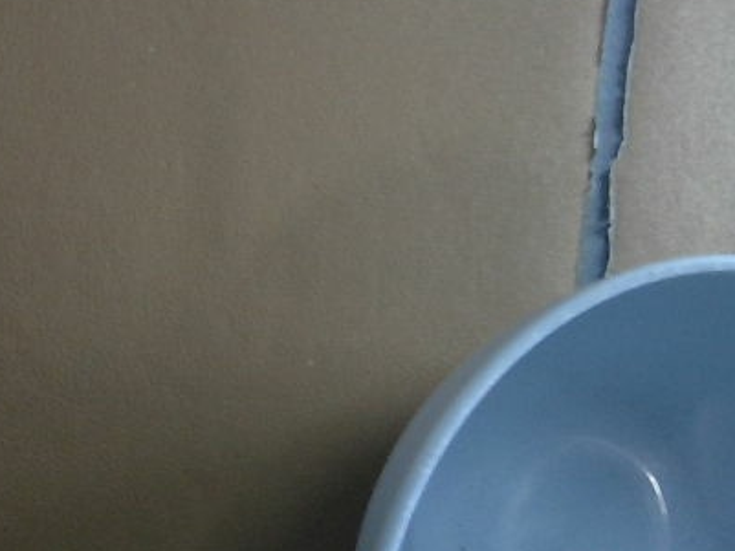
(1) What's the as-the-crow-flies distance from the surface at 570,312 to the surface at 730,518 in meters? A rough figure will do. Answer in a sentence.
Solution: The segment joining the surface at 570,312 and the surface at 730,518 has a length of 0.09 m.
(2) Estimate the real-world distance between the surface at 167,478 and the surface at 48,480. Measure in meters. A rough figure will do. Answer in a sentence.
Solution: The surface at 48,480 lies at a distance from the surface at 167,478 of about 0.02 m.
(3) please estimate depth for the surface at 559,13
Measure in meters. A rough figure will do. Answer in a sentence.
Solution: From the lens, the surface at 559,13 is about 0.21 m away.
(4) What's the depth to the surface at 41,524 in meters? A rough figure will do. Answer in a sentence.
Solution: The depth of the surface at 41,524 is 0.17 m.
(5) How far back from the lens is the surface at 473,185 in meters? A rough figure will do. Answer in a sentence.
Solution: The range from the camera to the surface at 473,185 is 0.20 m.
(6) Compared to the surface at 570,312, how much farther from the lens is the surface at 730,518 in meters? A rough figure will do. Answer in a sentence.
Solution: Measured from the camera, the surface at 730,518 sits behind the surface at 570,312 by 0.05 m.
(7) what is distance between the surface at 559,13 and the surface at 41,524
Measure in meters. A rough figure will do. Answer in a sentence.
Solution: Going straight from the surface at 559,13 to the surface at 41,524 covers 0.16 m.
